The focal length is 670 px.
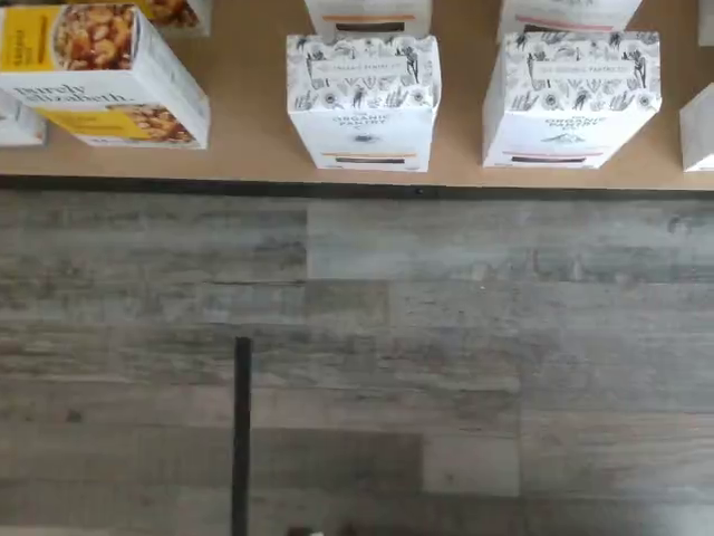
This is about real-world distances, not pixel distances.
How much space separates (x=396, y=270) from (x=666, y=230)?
1.004ft

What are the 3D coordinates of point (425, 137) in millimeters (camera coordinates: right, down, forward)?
(53, -129, 608)

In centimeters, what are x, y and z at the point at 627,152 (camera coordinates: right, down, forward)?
(27.2, -13.3, 70.6)

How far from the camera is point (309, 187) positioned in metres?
0.780

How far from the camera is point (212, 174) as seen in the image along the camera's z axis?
734mm

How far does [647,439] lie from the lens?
29.07 inches

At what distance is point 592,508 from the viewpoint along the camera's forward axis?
0.735 m

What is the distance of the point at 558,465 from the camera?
0.742m

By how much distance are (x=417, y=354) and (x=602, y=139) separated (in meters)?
0.308

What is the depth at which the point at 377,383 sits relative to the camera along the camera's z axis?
2.517ft

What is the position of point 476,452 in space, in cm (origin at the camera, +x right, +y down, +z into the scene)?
(12.3, 19.2, 75.0)

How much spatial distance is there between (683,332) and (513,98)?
1.228 ft

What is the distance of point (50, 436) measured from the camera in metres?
0.789

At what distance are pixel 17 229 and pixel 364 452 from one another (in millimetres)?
495

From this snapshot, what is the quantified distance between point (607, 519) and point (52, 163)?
2.357 feet

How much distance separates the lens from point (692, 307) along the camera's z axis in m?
0.750

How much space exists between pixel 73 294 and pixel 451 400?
0.462m

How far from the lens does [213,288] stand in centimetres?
79.3
